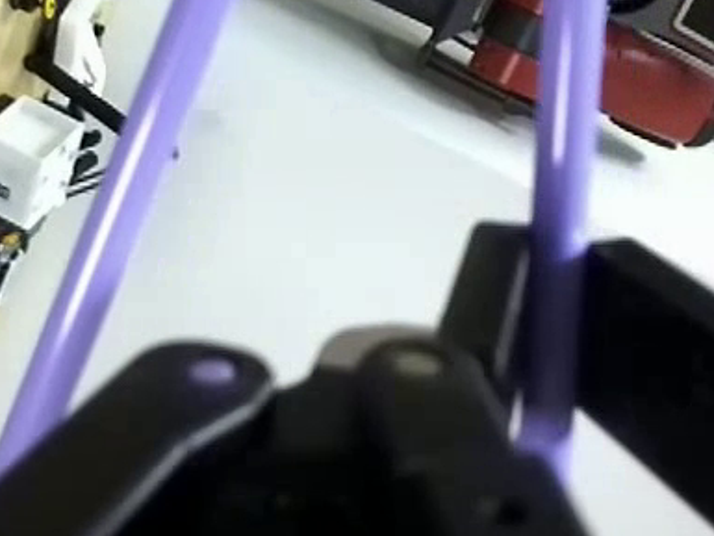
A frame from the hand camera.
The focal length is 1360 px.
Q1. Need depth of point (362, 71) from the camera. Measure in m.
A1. 2.31 metres, roughly.

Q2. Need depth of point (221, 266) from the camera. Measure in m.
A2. 2.27 metres, roughly.

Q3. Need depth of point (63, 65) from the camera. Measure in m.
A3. 1.94 metres, roughly.

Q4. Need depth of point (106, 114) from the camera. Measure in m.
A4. 1.89 metres, roughly.

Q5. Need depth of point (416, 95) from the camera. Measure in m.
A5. 2.30 metres, roughly.

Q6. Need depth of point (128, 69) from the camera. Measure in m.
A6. 2.29 metres, roughly.

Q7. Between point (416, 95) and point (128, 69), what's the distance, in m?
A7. Looks like 0.49 metres.

